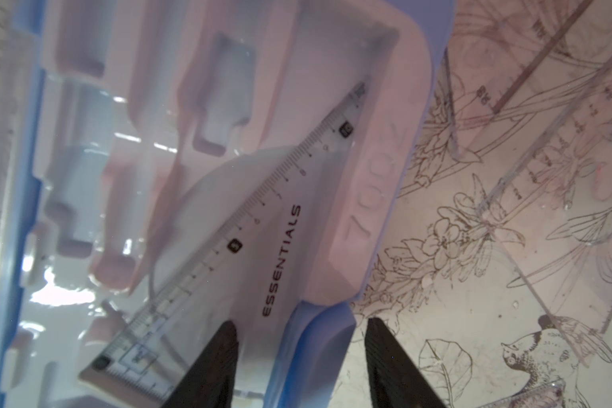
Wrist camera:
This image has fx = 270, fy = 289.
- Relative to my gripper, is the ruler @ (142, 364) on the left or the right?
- left
